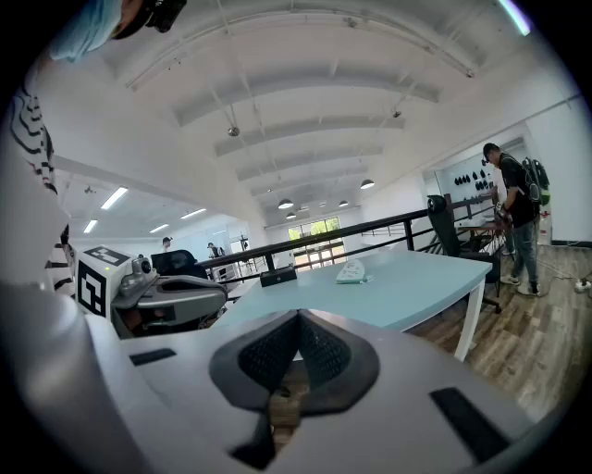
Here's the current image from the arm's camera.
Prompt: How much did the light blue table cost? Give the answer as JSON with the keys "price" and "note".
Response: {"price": null, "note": "The photo can't show what the table cost."}

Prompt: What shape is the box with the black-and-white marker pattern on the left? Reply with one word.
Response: Cube

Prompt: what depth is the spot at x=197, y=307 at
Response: 0.13 metres.

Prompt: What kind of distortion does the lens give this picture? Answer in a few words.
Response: Curved fisheye distortion

